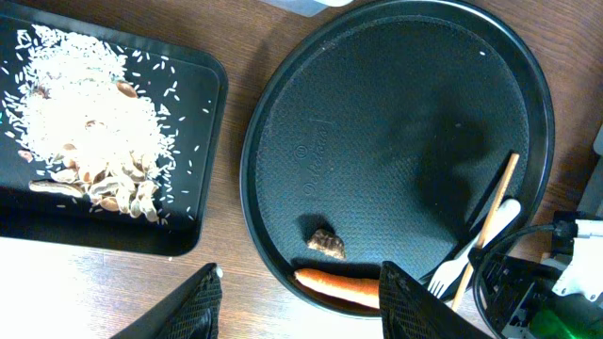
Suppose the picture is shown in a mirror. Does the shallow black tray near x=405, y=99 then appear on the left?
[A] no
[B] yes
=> [B] yes
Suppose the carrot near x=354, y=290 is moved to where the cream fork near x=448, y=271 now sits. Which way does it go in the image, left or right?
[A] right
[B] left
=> [A] right
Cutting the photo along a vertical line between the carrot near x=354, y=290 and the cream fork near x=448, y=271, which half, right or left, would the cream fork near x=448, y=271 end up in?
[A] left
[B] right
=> [B] right
